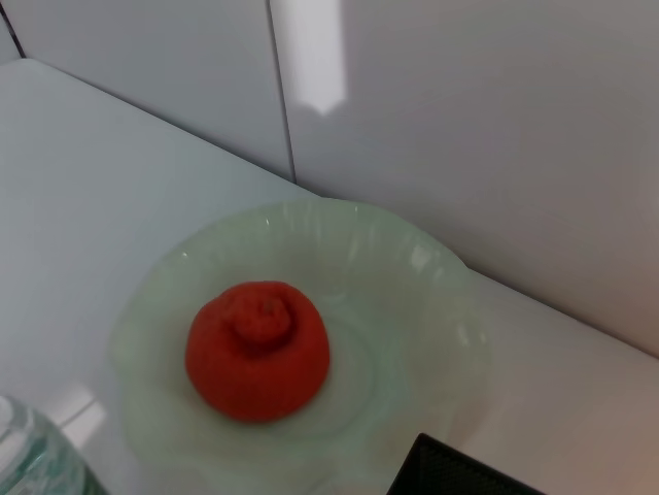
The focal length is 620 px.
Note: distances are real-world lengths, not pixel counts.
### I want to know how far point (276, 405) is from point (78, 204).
approx. 28.9 centimeters

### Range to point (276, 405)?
approx. 35.5 centimeters

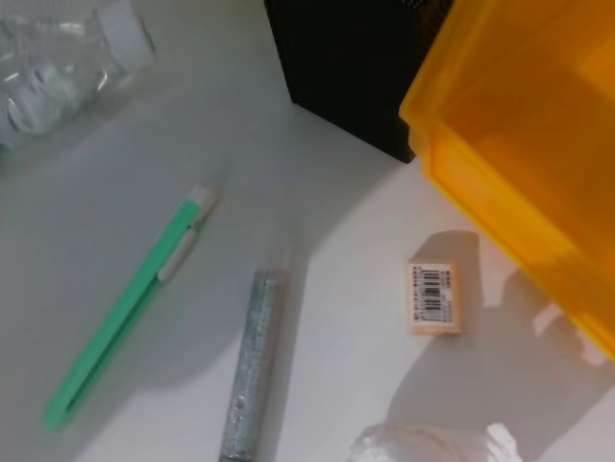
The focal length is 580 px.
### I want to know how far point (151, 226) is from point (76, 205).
approx. 4.2 centimeters

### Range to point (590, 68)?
approx. 28.3 centimeters

